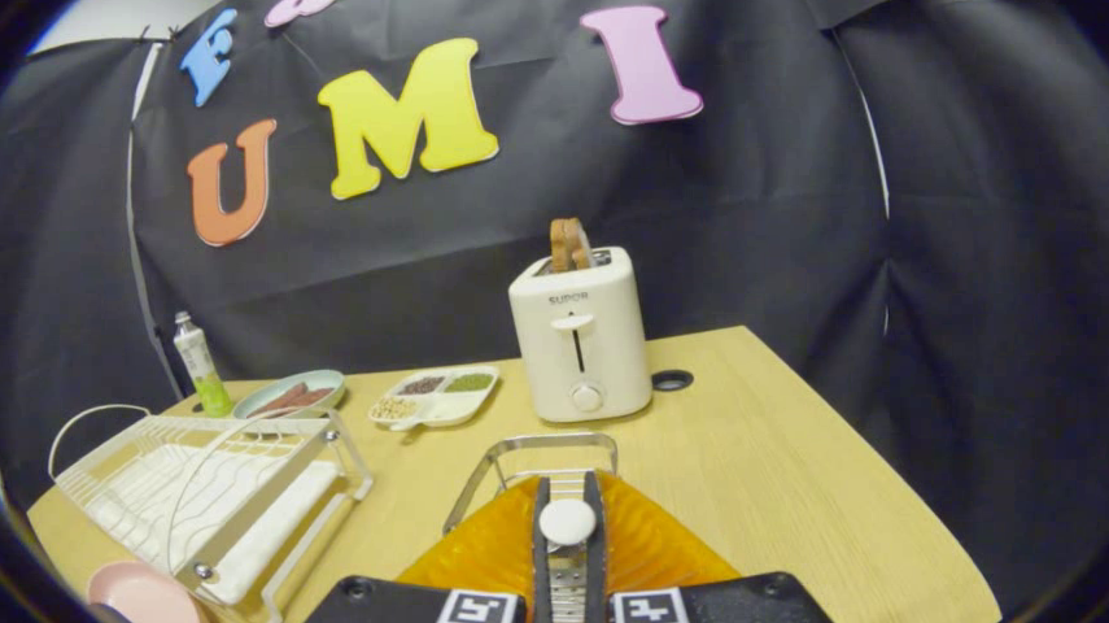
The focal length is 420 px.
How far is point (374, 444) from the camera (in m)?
0.408
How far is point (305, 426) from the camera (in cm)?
31.3
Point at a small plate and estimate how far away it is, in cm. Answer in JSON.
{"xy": [324, 379], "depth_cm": 61.5}
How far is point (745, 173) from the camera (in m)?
0.627
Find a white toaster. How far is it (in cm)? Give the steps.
Position in the image: (577, 318)
Endpoints: (521, 348), (642, 325)
Apparent size = √((642 − 521)² + (348 − 325)²) = 123 px
Actual size ≈ 11.2 cm
Depth = focal length × actual size ÷ apparent size = 420 × 11.2 ÷ 123 = 38.2 cm
